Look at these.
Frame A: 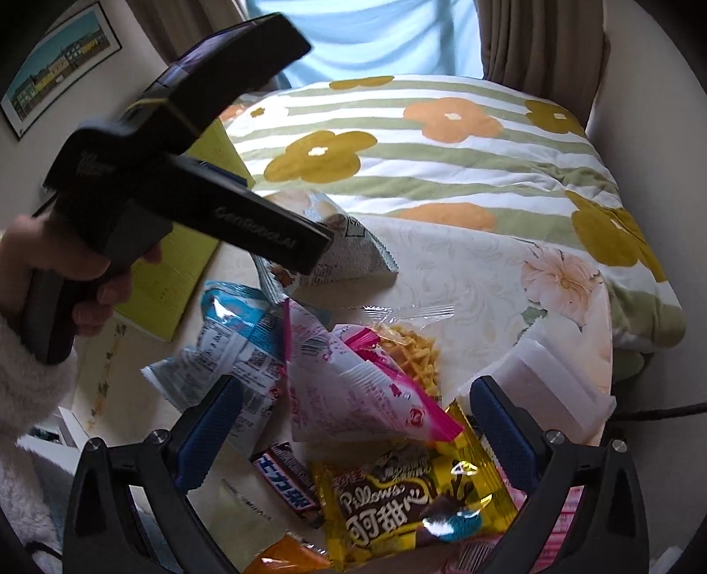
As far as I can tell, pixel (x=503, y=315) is 0.196 metres from the camera.
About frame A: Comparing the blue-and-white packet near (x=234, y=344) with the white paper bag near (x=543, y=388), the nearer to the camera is the white paper bag.
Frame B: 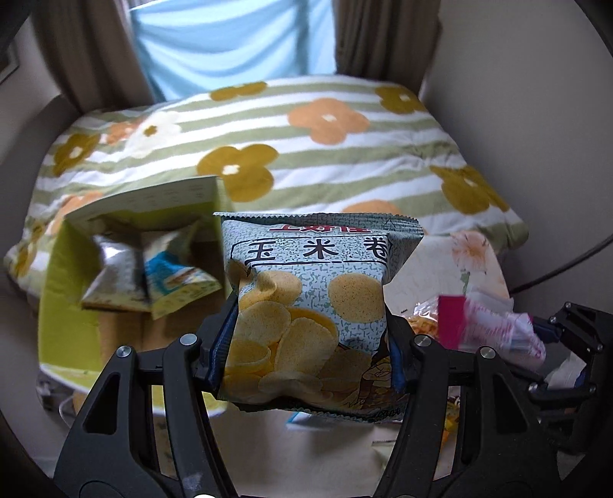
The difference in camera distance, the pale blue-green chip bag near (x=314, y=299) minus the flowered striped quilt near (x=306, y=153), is -0.665 metres.
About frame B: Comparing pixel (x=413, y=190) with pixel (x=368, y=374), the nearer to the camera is pixel (x=368, y=374).
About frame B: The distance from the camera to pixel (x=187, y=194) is 0.274 metres.
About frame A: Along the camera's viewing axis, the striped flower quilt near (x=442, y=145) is 0.575 metres out.
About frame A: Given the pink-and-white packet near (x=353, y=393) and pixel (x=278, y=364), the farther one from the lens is pixel (x=278, y=364).
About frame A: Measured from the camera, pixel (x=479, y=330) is 0.196 metres away.
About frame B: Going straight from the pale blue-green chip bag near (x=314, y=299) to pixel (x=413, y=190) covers 0.633 metres.
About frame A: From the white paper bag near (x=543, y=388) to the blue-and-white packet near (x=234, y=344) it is 0.211 metres.
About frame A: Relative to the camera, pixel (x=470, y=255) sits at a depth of 0.225 metres.
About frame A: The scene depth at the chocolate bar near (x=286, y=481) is 0.158 metres.
